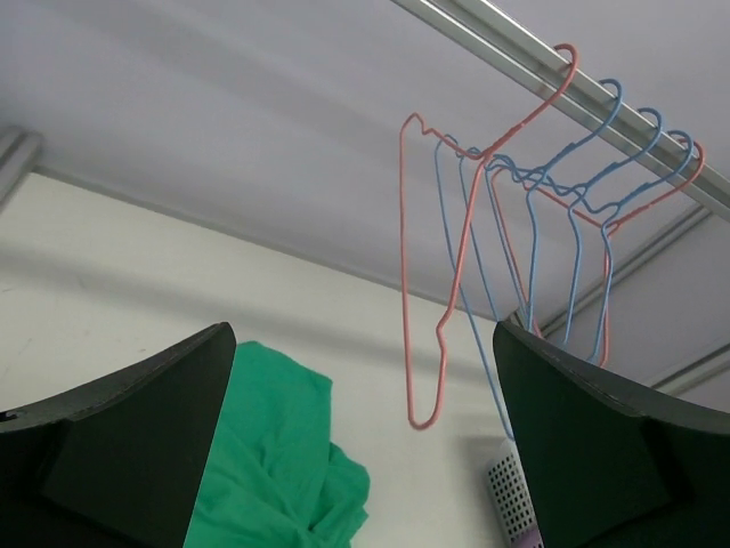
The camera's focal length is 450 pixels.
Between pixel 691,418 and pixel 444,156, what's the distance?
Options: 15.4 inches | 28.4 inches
28.4 inches
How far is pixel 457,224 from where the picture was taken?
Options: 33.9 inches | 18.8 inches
33.9 inches
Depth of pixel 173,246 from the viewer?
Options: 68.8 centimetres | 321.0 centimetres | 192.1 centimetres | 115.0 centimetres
68.8 centimetres
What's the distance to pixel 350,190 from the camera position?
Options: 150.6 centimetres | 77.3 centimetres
77.3 centimetres
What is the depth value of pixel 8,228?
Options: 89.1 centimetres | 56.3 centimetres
56.3 centimetres
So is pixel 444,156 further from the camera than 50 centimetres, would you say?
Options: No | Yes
Yes
